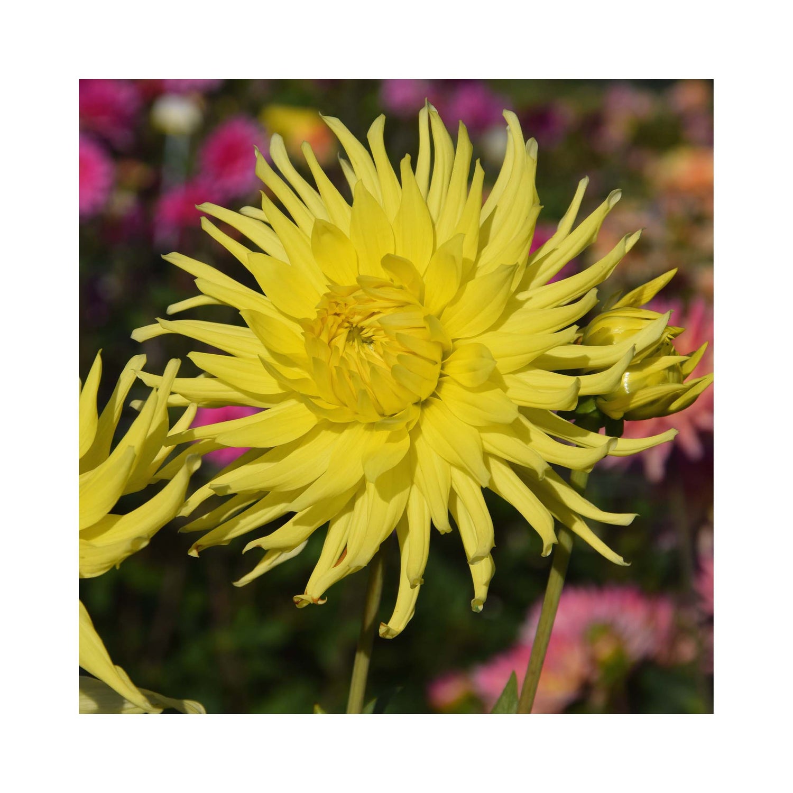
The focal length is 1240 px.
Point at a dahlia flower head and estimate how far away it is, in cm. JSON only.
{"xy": [398, 358], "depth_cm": 36.7}
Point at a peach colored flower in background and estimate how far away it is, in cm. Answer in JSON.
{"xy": [686, 417], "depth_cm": 56.0}
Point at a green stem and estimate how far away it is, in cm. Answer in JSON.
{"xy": [549, 604], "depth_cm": 36.0}
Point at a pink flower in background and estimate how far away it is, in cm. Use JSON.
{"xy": [572, 647], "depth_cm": 58.3}
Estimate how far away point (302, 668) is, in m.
0.697
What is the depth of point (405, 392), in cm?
37.2
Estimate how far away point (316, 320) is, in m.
0.376
